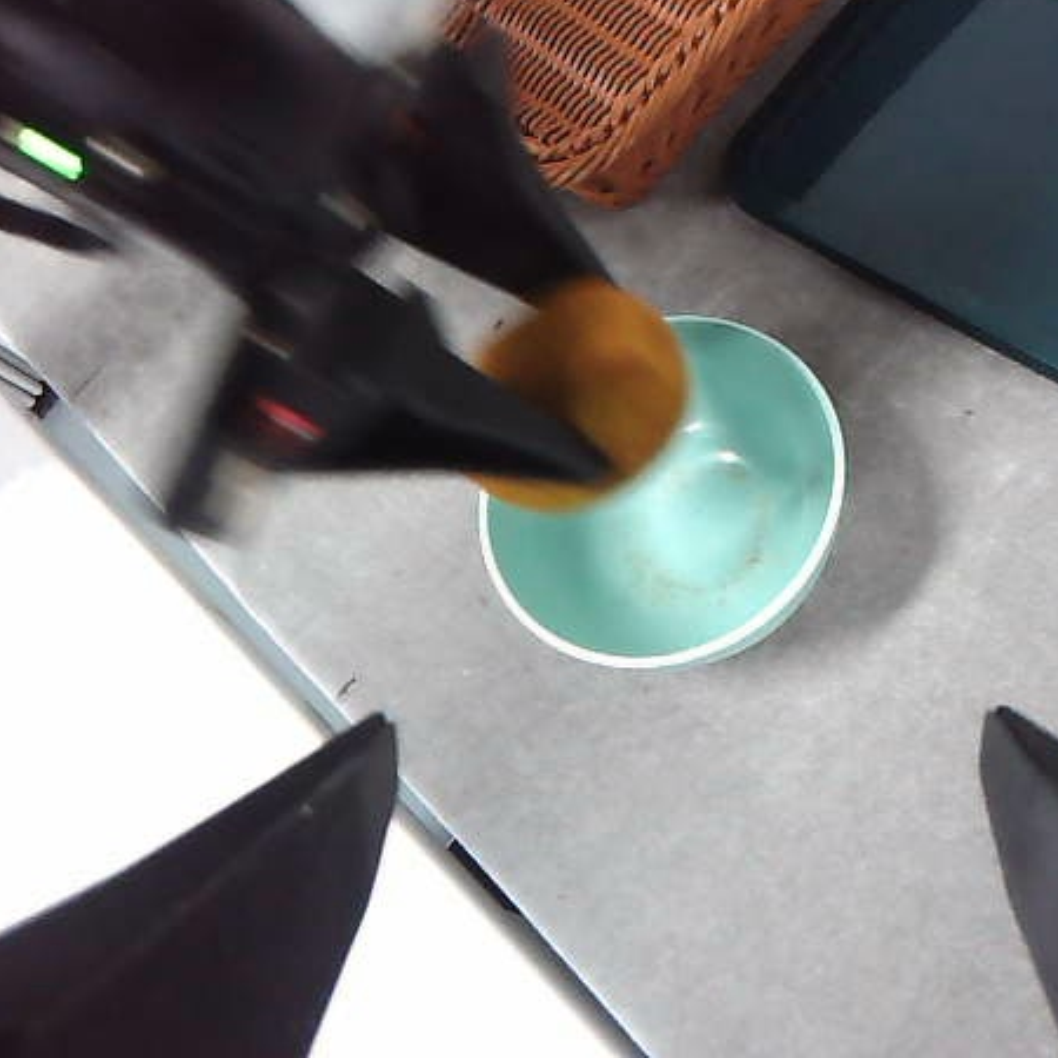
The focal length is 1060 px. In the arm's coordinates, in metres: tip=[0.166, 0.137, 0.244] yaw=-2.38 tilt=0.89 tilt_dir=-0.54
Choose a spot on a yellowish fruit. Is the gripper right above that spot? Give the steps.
Yellowish fruit: at (593, 377)
Spot straight below the gripper: (922, 924)
Offset right in the picture ≈ -0.050 m
Offset up in the picture ≈ 0.110 m
Picture right, in the arm's axes = (cos(yaw), sin(yaw)) = (cos(-2.38), sin(-2.38)) = (-0.724, -0.690)
Picture up, in the arm's axes = (-sin(yaw), cos(yaw)) = (0.690, -0.724)
Move = offset right × picture right + offset up × picture up = -0.050 × (-0.724, -0.690) + 0.110 × (0.690, -0.724) = (0.112, -0.045) m
Target = tip + move = (0.166, 0.137) + (0.112, -0.045) = (0.278, 0.092) m
Length of the move = √(0.112² + (-0.045)²) = 0.121 m
Lined up (within 0.02 m)? 0.121 ≥ 0.02, so no
